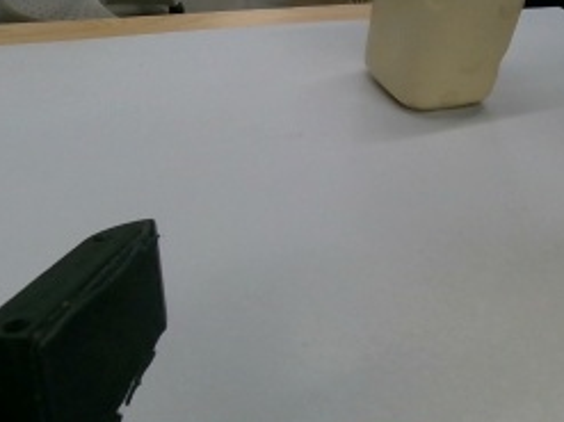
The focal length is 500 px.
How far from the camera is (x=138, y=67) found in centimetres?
37.5

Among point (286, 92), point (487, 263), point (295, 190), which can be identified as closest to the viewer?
point (487, 263)

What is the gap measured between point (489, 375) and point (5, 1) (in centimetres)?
196.5

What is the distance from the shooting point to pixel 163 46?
1.331ft

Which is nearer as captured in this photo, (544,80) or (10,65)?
(10,65)

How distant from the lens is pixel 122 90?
349 mm

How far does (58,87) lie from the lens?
1.137 feet

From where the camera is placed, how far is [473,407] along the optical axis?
7.18 inches

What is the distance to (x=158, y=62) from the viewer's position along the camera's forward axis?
0.384m

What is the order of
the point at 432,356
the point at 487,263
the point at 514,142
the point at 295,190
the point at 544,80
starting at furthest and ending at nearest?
the point at 544,80 > the point at 514,142 > the point at 295,190 > the point at 487,263 > the point at 432,356

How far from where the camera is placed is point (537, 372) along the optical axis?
0.635 ft

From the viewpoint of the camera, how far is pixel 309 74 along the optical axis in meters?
0.386

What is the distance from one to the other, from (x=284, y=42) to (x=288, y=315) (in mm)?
288

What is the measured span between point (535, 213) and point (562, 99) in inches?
6.65

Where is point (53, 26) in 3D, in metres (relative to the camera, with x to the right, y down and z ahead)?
(-0.203, -0.166, 0.464)

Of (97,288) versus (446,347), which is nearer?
(97,288)

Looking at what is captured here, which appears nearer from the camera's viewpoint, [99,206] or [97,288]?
[97,288]

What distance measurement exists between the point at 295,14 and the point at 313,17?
2.0cm

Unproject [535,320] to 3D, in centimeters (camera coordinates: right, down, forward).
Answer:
(11.5, 5.0, 21.4)

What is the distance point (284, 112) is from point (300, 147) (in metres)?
0.042

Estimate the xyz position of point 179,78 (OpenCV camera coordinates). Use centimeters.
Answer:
(-7.3, -9.6, 36.6)

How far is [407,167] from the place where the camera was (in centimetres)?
29.8
